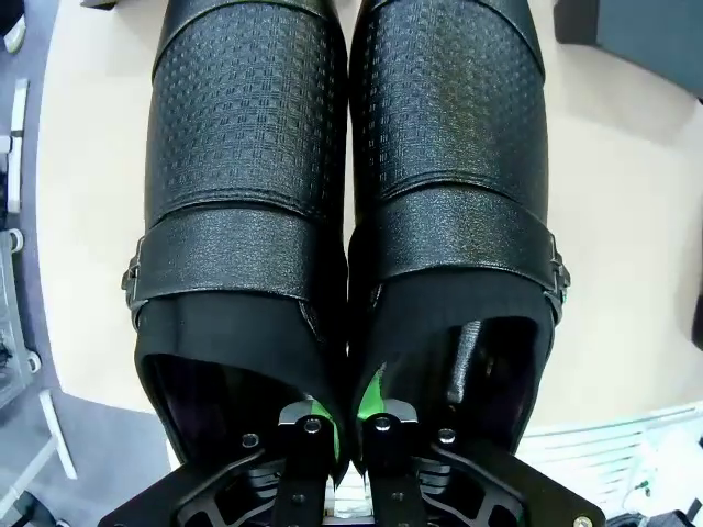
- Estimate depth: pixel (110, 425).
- Around 134.4 centimeters
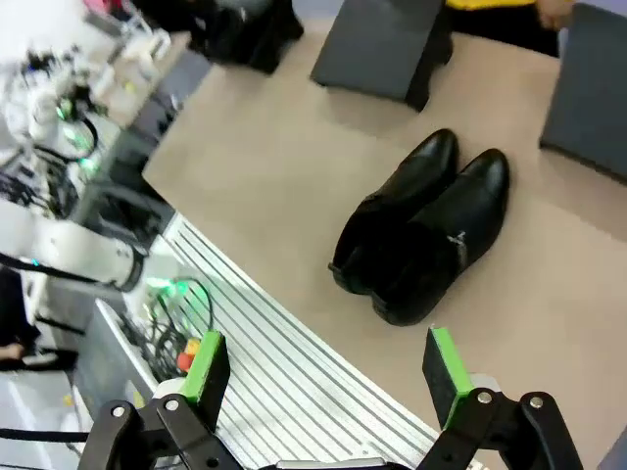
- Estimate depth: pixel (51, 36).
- Around 314.4 centimeters
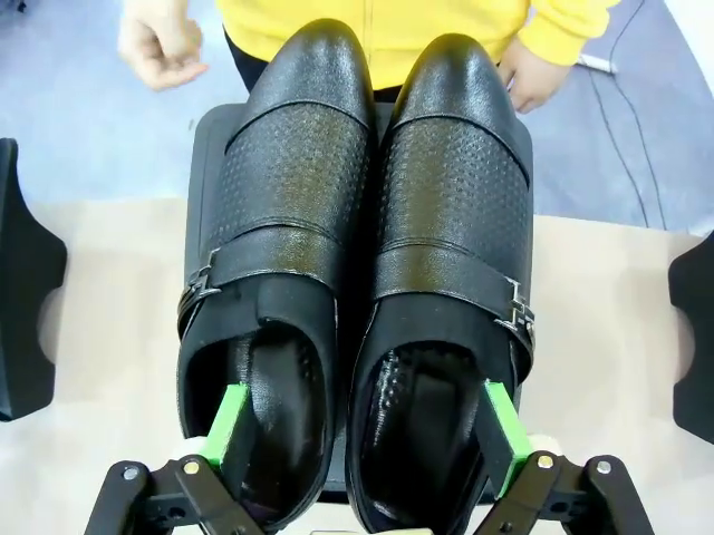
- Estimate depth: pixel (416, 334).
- Around 13.7 centimeters
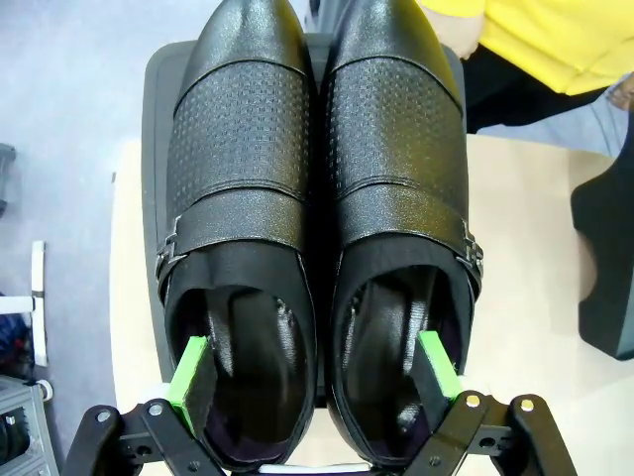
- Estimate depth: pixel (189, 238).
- Around 12.9 centimeters
